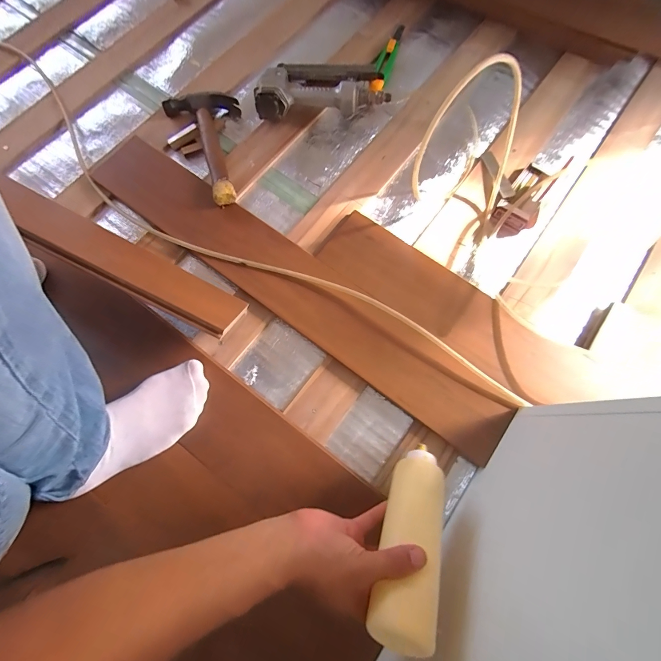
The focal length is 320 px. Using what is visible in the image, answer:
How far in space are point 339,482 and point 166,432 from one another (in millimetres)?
257

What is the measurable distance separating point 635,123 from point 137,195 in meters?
1.00

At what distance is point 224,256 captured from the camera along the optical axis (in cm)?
55.5

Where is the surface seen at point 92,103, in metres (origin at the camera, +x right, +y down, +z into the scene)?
(-0.488, -0.467, 0.665)

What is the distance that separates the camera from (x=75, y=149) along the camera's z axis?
2.069 ft

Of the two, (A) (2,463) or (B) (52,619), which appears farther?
(A) (2,463)

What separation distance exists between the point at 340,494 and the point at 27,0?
1.25 m

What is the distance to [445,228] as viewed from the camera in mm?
600

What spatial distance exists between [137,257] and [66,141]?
397mm

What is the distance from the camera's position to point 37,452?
31.5cm

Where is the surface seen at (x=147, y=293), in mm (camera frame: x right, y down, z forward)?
(-229, -46, 406)

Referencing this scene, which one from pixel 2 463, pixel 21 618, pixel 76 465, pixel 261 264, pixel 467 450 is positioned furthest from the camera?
pixel 261 264

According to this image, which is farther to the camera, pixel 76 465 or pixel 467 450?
pixel 467 450

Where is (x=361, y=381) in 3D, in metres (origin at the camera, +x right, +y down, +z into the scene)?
(0.050, 0.082, 0.521)

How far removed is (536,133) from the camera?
0.72 metres

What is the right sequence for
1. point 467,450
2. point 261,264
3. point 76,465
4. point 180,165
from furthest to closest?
point 180,165, point 261,264, point 467,450, point 76,465

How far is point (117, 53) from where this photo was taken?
0.71m

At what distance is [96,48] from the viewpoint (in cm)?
71.2

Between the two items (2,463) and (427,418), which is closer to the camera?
(2,463)

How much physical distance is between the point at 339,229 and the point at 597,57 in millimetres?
755

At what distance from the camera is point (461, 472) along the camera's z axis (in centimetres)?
49.4

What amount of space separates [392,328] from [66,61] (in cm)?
91.2

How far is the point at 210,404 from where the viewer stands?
0.51 meters
